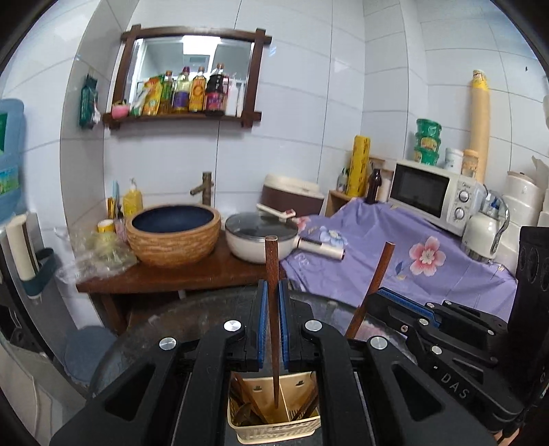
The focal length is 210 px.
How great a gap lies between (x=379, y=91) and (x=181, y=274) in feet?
4.71

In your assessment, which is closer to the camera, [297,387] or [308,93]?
[297,387]

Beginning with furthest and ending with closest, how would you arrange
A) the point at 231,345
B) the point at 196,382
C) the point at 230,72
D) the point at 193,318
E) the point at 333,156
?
the point at 333,156 → the point at 230,72 → the point at 193,318 → the point at 231,345 → the point at 196,382

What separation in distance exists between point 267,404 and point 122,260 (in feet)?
2.14

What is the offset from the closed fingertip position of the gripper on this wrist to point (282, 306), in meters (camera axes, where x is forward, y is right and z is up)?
(-0.037, 0.004, -0.001)

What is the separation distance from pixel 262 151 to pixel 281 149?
106mm

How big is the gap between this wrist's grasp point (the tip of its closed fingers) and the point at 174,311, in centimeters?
49.3

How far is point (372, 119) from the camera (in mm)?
1081

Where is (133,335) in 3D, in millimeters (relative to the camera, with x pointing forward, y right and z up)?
(385, -347, -259)

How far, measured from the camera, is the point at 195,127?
2.831 feet

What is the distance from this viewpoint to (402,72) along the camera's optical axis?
2.543 ft

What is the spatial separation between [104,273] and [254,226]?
1.964ft

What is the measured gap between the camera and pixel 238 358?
0.07m

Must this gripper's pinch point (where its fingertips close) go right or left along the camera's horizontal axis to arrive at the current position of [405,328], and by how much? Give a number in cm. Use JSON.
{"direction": "right", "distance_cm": 8.5}

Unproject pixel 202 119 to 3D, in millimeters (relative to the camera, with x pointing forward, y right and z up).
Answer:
(859, -338, 524)

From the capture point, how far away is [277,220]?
33.79 inches

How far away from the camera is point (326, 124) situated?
3.615 ft

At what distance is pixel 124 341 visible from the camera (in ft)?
1.17

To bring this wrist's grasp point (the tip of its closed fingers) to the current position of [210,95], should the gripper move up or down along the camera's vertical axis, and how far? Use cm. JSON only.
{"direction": "up", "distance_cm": 61.1}

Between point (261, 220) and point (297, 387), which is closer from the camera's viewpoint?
point (297, 387)

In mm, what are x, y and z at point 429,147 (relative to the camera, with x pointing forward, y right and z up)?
(749, 742, 399)

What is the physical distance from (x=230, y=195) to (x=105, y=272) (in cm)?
71.2

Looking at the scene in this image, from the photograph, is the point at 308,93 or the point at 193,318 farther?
the point at 308,93

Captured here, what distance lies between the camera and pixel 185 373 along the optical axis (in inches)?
2.42

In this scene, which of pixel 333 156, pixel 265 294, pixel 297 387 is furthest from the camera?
pixel 333 156

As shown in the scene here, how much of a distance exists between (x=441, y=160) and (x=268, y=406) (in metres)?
1.23

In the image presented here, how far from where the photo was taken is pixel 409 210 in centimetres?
85.1
